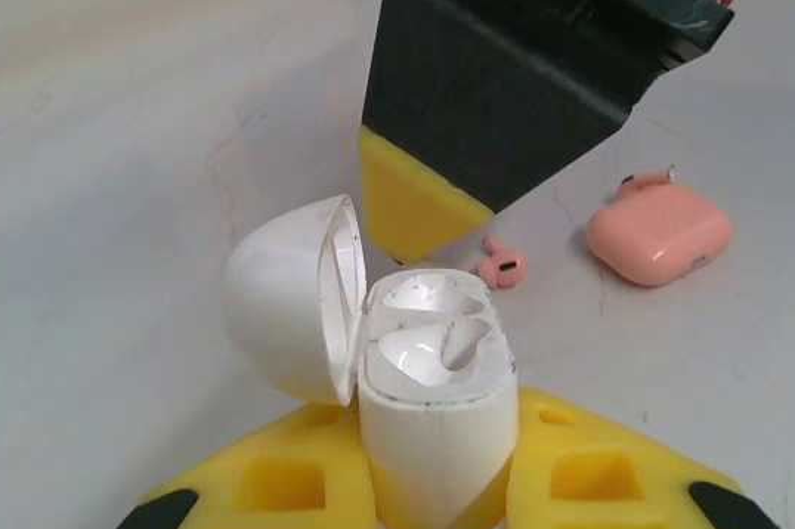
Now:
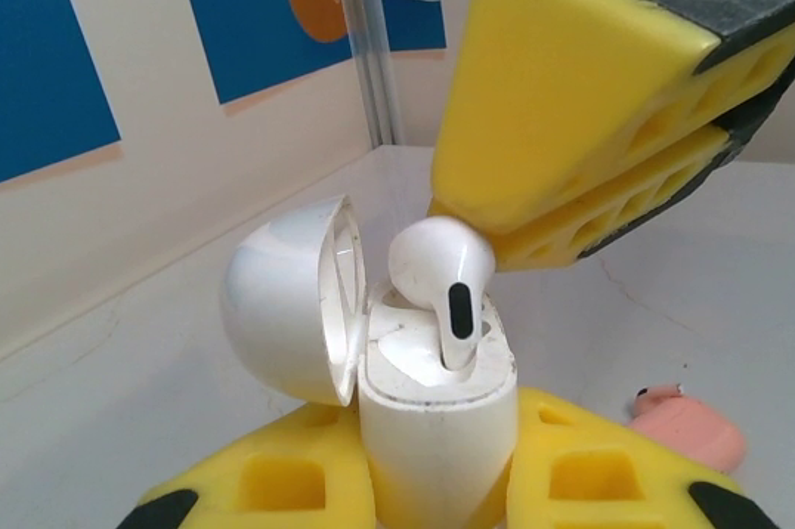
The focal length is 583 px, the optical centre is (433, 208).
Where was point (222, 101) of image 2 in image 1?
out of view
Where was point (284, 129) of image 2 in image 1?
out of view
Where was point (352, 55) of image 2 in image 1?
out of view
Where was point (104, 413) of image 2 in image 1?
[26, 180]
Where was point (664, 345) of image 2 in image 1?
[651, 146]
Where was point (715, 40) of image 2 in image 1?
moved
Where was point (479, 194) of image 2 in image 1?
moved
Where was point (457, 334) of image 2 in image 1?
moved
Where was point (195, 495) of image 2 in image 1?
on the gripper
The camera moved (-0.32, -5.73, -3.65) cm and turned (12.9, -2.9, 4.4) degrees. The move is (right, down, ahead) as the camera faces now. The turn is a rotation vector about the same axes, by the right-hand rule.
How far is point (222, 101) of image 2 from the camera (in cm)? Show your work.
In image 1: out of view, so can't triangulate
Depth ≈ 66.5 cm
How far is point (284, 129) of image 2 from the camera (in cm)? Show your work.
In image 1: out of view, so can't triangulate
Depth ≈ 75.1 cm
